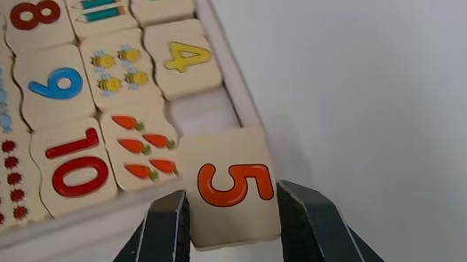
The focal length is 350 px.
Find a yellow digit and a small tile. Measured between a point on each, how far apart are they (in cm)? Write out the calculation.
Yellow digit: pixel (196, 55), depth ≈ 15.7 cm
Small tile: pixel (140, 139), depth ≈ 14.4 cm
Difference across the image ≈ 4.6 cm
Depth difference = 15.7 - 14.4 = 1.3 cm
Distance = sqrt(difference across the image^2 + depth difference^2) = sqrt(4.6^2 + 1.3^2) = 4.8 cm
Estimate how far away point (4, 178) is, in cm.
13.4
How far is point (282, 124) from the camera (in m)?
0.154
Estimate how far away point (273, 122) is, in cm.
15.4
